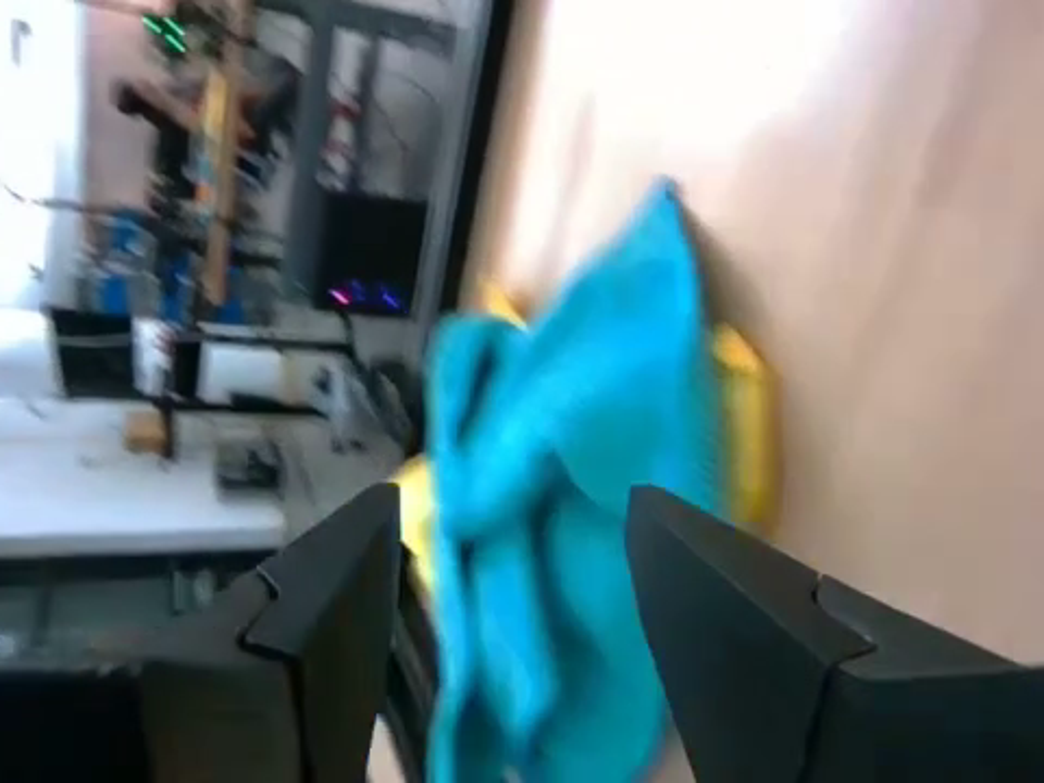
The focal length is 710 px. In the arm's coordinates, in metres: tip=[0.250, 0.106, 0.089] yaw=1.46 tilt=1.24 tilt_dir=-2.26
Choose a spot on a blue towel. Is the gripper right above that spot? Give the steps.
Blue towel: pixel (575, 409)
Spot straight below the gripper: (962, 522)
Gap right in the picture ~ -0.088 m
Gap up in the picture ~ 0.037 m
Picture right, in the arm's axes = (cos(yaw), sin(yaw)) = (cos(1.46), sin(1.46)) = (0.111, 0.994)
Picture up, in the arm's axes = (-sin(yaw), cos(yaw)) = (-0.994, 0.111)
Move = gap right * picture right + gap up * picture up = -0.088 * (0.111, 0.994) + 0.037 * (-0.994, 0.111) = (-0.047, -0.083) m
Goal = tip + move = (0.250, 0.106) + (-0.047, -0.083) = (0.203, 0.023) m
Distance to move = sqrt((-0.047)**2 + (-0.083)**2) = 0.095 m
Lined up (within 0.02 m)? 0.095 >= 0.02, so no
